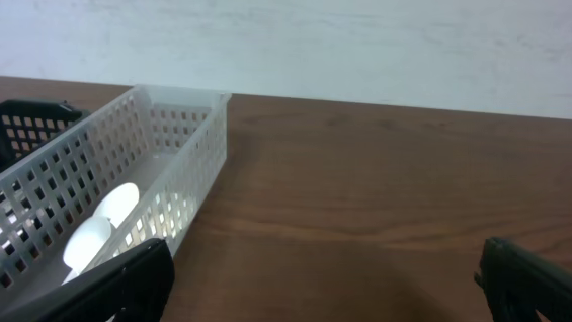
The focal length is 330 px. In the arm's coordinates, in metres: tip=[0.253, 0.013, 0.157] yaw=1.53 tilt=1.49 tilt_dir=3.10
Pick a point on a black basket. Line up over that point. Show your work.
Black basket: at (35, 119)
Where the gripper would land: below the image
Error right in the image: about -0.307 m
Error up in the image: about 0.253 m
Image right, in the arm's axes = (cos(yaw), sin(yaw)) = (cos(1.53), sin(1.53)) = (0.041, 0.999)
Image up, in the arm's axes = (-sin(yaw), cos(yaw)) = (-0.999, 0.041)
Move = error right * image right + error up * image up = -0.307 * (0.041, 0.999) + 0.253 * (-0.999, 0.041) = (-0.265, -0.296) m
New position = tip + move = (0.253, 0.013) + (-0.265, -0.296) = (-0.012, -0.283) m
Length of the move = sqrt((-0.265)^2 + (-0.296)^2) = 0.397 m
Lined up before moving (within 0.02 m)? 0.397 >= 0.02, so no
